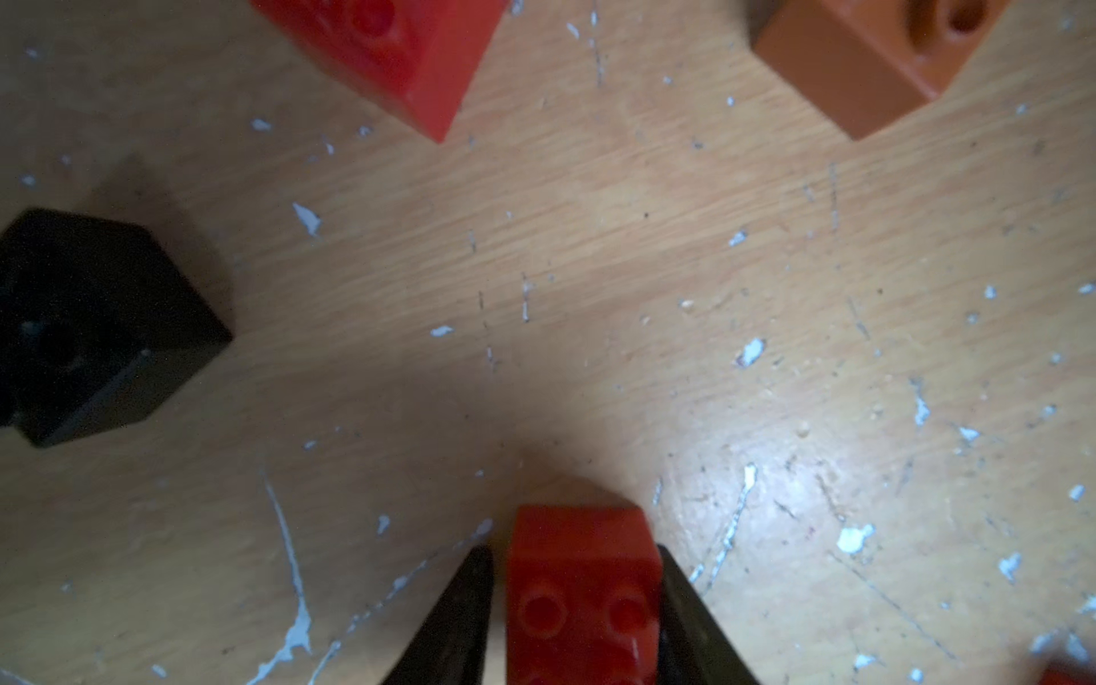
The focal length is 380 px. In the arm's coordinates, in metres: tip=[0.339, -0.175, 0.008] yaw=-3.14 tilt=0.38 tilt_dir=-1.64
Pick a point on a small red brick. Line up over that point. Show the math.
Small red brick: at (584, 598)
Going straight down, the gripper lands at: (561, 564)
Error right in the image: about 0.003 m
Error up in the image: about 0.005 m, after correcting for the viewing angle (in raw pixels, the point is below the landing spot)
Image right, in the arm's axes = (cos(yaw), sin(yaw)) = (cos(-3.14), sin(-3.14)) = (-1.000, -0.002)
Image up, in the arm's axes = (-sin(yaw), cos(yaw)) = (0.002, -1.000)
Move = error right * image right + error up * image up = 0.003 * (-1.000, -0.002) + 0.005 * (0.002, -1.000) = (-0.003, -0.005) m
New position = tip + move = (0.339, -0.175) + (-0.003, -0.005) = (0.336, -0.180) m
Length of the move = sqrt((-0.003)^2 + (-0.005)^2) = 0.006 m
Lined up before the move (within 0.02 m)? 0.006 < 0.02, so yes
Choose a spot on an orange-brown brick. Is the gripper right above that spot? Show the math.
Orange-brown brick: at (859, 64)
Going straight down, the gripper lands at: (561, 564)
Error right in the image: about 0.055 m
Error up in the image: about 0.101 m
Image right, in the arm's axes = (cos(yaw), sin(yaw)) = (cos(-3.14), sin(-3.14)) = (-1.000, -0.002)
Image up, in the arm's axes = (-sin(yaw), cos(yaw)) = (0.002, -1.000)
Move = error right * image right + error up * image up = 0.055 * (-1.000, -0.002) + 0.101 * (0.002, -1.000) = (-0.055, -0.101) m
New position = tip + move = (0.339, -0.175) + (-0.055, -0.101) = (0.284, -0.276) m
Length of the move = sqrt((-0.055)^2 + (-0.101)^2) = 0.115 m
Lined up (within 0.02 m)? 0.115 >= 0.02, so no
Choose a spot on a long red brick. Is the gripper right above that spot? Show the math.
Long red brick: at (391, 47)
Going straight down, the gripper lands at: (561, 564)
Error right in the image: about -0.029 m
Error up in the image: about 0.099 m
Image right, in the arm's axes = (cos(yaw), sin(yaw)) = (cos(-3.14), sin(-3.14)) = (-1.000, -0.002)
Image up, in the arm's axes = (-sin(yaw), cos(yaw)) = (0.002, -1.000)
Move = error right * image right + error up * image up = -0.029 * (-1.000, -0.002) + 0.099 * (0.002, -1.000) = (0.029, -0.099) m
New position = tip + move = (0.339, -0.175) + (0.029, -0.099) = (0.368, -0.274) m
Length of the move = sqrt(0.029^2 + (-0.099)^2) = 0.103 m
Lined up (within 0.02 m)? 0.103 >= 0.02, so no
